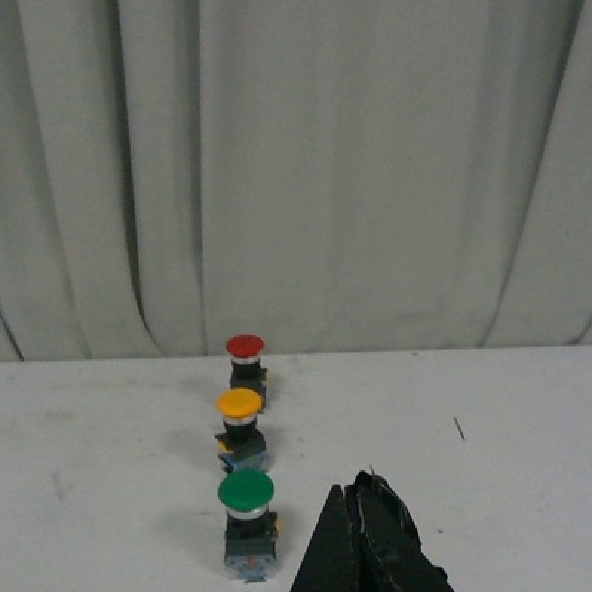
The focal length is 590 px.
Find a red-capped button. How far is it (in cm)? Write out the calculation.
Pixel: (245, 344)
Endpoints: (226, 346), (263, 346)
Apparent size = 263 - 226 = 37 px
Real size ≈ 3.7 cm
Depth = focal length * real size / apparent size = 590 * 3.7 / 37 = 59.0 cm
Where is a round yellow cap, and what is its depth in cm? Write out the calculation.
Pixel: (239, 404)
Endpoints: (217, 403), (261, 403)
Apparent size = 261 - 217 = 44 px
Real size ≈ 3.7 cm
Depth = focal length * real size / apparent size = 590 * 3.7 / 44 = 49.6 cm
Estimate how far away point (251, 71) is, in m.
0.539
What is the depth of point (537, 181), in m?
0.594
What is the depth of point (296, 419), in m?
0.601
